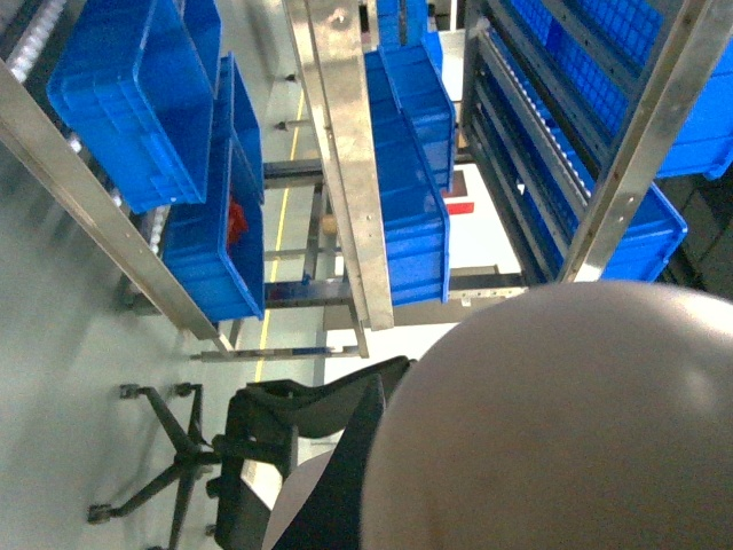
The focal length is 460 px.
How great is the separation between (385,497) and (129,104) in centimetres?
104.3

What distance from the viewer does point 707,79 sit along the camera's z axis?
28.53 inches

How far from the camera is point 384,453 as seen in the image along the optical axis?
0.237 feet

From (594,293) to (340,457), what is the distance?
5.6cm

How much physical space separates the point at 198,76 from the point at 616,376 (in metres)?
1.47

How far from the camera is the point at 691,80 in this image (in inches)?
30.72

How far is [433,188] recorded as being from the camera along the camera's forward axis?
3.796ft

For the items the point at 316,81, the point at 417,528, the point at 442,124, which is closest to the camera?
the point at 417,528

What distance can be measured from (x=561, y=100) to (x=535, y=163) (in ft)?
1.12

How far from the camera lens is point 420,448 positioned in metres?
0.07

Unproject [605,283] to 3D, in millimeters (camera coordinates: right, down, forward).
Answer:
(37, 0, 76)

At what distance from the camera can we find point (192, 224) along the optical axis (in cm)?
126.4

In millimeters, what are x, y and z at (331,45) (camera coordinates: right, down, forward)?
(-74, -382, 727)

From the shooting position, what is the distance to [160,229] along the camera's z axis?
1.25 m

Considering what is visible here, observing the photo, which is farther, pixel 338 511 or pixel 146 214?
pixel 146 214

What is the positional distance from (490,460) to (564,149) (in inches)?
61.15

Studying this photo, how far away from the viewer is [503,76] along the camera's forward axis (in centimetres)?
167.6

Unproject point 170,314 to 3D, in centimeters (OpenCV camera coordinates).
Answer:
(-61.8, 8.4, 136.5)

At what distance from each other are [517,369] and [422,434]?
0.02 m

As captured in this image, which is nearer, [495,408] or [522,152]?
[495,408]

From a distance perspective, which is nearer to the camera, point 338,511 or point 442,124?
point 338,511

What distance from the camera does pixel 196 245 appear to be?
122.6 cm

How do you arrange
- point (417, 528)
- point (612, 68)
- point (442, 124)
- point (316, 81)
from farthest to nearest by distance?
point (442, 124), point (612, 68), point (316, 81), point (417, 528)
